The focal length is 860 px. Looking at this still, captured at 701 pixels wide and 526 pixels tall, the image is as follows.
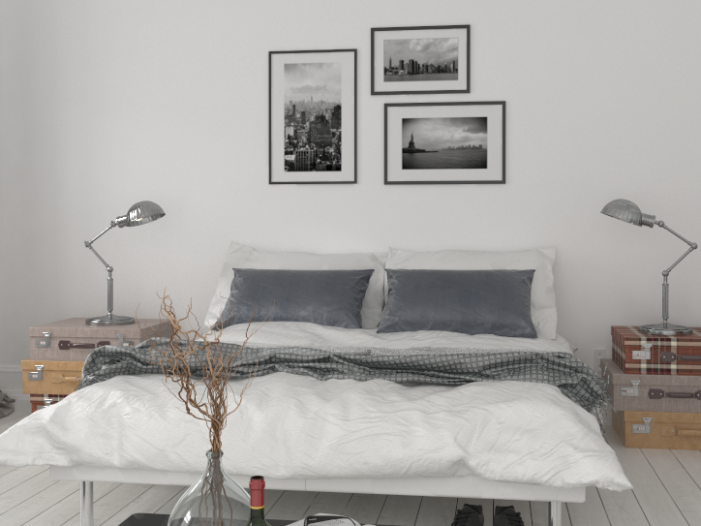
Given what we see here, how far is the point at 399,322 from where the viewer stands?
4459 mm

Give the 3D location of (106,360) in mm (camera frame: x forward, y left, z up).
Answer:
(3481, 973, -390)

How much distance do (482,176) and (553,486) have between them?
266 cm

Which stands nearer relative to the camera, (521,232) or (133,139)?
(521,232)

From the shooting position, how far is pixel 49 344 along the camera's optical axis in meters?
4.78

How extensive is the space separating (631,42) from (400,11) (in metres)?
1.36

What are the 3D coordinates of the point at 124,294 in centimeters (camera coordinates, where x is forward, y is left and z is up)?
(546, 142, -20)

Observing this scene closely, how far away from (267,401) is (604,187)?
2.76 metres

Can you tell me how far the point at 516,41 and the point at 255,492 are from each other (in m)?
3.91

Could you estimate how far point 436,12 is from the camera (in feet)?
16.6

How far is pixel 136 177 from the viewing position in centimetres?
541

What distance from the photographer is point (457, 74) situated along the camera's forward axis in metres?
5.04

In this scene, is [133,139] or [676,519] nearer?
[676,519]

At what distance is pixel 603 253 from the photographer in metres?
4.95

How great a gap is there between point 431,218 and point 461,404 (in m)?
2.31

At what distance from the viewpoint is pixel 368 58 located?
513cm

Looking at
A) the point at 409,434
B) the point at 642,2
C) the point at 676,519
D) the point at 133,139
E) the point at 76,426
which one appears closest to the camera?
the point at 409,434

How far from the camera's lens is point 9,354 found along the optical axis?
18.4 ft

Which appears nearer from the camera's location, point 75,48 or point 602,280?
point 602,280

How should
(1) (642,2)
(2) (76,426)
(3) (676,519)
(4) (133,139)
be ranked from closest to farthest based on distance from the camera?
(2) (76,426)
(3) (676,519)
(1) (642,2)
(4) (133,139)

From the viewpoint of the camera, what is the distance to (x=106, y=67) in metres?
5.42

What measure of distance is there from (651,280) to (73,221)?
11.7ft

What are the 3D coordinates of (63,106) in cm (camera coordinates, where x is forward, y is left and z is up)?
(547, 182, 100)
